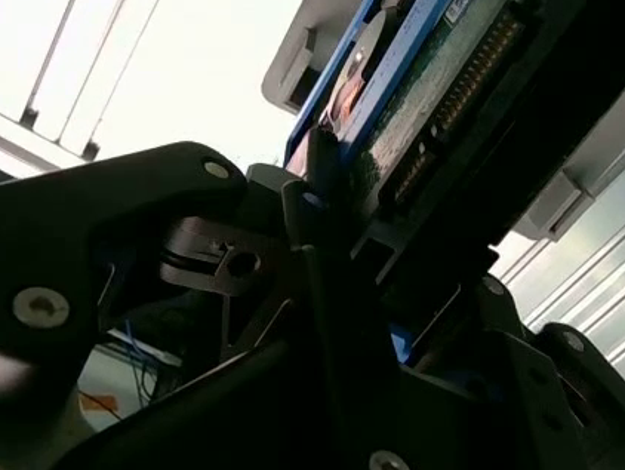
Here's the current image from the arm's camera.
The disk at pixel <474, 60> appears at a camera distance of 4.1 in.
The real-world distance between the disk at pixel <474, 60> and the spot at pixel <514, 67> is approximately 0.3 in.
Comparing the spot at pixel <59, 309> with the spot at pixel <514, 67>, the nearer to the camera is the spot at pixel <59, 309>.
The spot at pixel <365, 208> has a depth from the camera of 4.8 in.
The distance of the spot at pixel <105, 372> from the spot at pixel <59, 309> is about 55.6 in.
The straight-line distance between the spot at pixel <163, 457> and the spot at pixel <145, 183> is 2.0 in.
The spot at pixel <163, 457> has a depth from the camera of 2.5 in.
